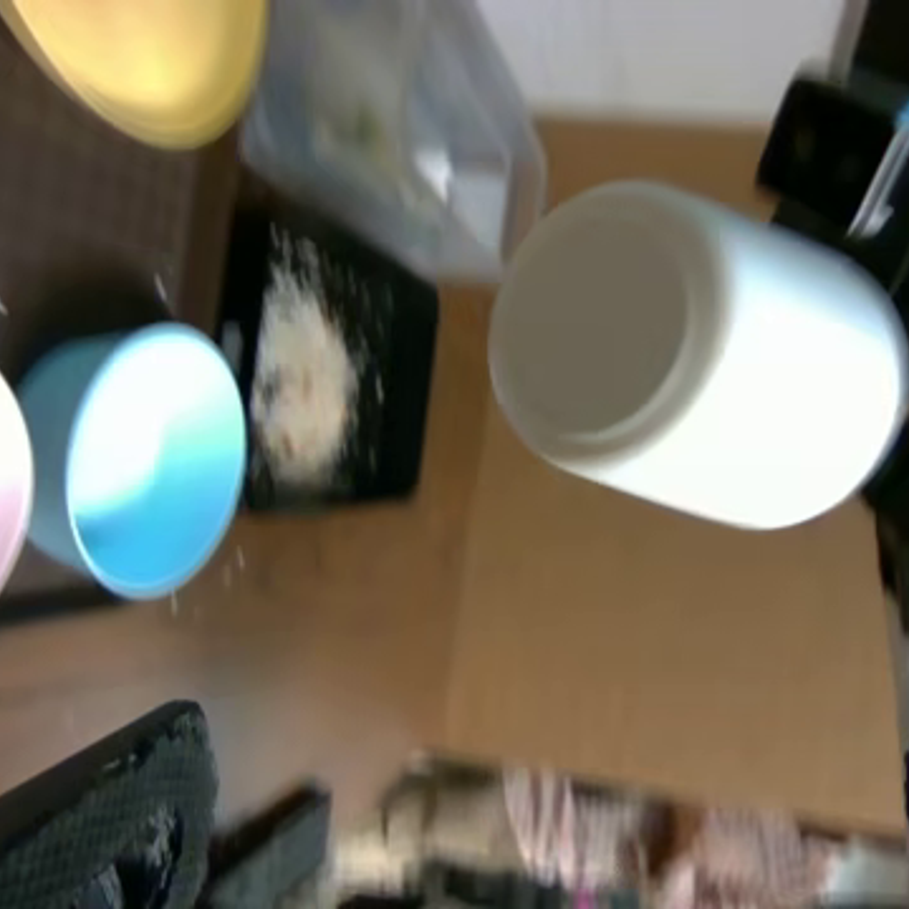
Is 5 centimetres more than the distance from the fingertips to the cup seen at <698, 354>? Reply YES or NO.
NO
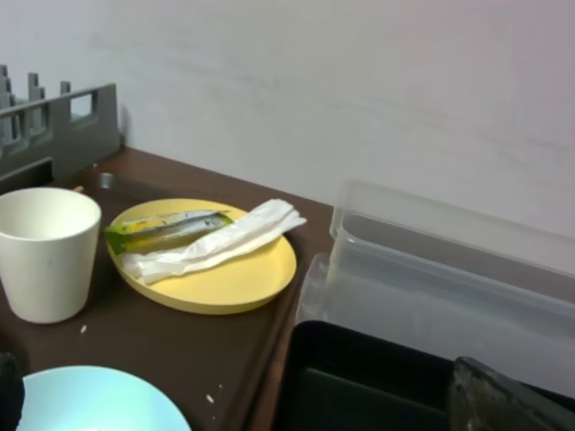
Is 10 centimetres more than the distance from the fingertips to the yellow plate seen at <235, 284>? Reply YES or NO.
NO
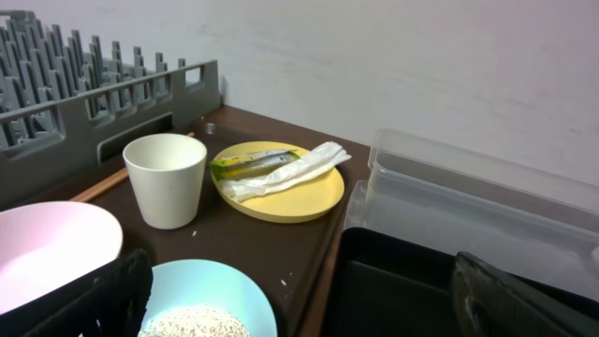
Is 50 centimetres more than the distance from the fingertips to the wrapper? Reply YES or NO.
YES
